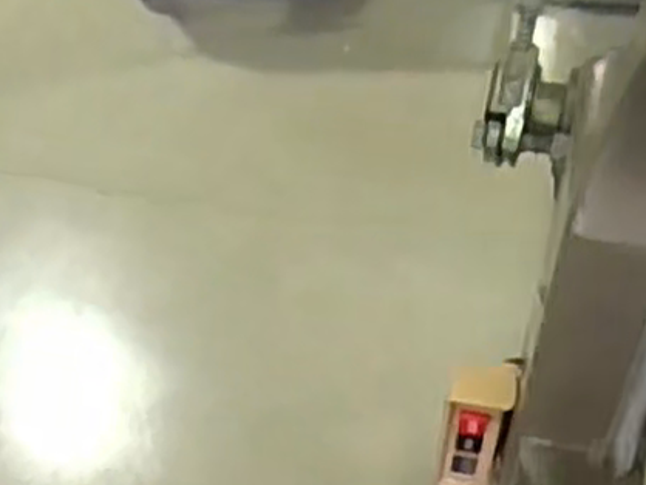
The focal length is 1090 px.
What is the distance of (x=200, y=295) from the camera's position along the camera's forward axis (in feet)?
7.334

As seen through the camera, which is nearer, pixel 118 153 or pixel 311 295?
pixel 311 295

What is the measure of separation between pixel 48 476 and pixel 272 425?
407 mm

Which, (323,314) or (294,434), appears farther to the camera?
(323,314)

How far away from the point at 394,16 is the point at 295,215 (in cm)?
82.0

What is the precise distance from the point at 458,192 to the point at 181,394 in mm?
707

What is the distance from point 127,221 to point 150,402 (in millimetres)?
585

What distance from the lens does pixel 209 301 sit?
2210mm

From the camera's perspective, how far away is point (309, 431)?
1.873 metres

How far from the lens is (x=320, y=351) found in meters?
2.021

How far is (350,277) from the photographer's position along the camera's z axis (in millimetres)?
2168

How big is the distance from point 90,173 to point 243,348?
0.766 m

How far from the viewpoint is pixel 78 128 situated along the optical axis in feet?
8.942

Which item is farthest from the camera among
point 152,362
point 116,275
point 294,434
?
point 116,275

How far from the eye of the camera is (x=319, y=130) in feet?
8.405

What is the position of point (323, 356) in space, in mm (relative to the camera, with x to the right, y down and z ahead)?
(1, 211, 2005)

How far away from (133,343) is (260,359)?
0.877ft

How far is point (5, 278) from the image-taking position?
7.541 ft

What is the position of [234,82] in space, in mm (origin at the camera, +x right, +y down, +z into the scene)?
(-225, -403, 2774)

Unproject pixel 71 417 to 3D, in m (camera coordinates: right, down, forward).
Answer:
(-0.462, 0.323, 1.982)

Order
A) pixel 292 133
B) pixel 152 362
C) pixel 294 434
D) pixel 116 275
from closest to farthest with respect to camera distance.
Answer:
pixel 294 434 → pixel 152 362 → pixel 116 275 → pixel 292 133

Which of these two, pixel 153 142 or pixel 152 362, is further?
pixel 153 142

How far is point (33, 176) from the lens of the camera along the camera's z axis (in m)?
2.596
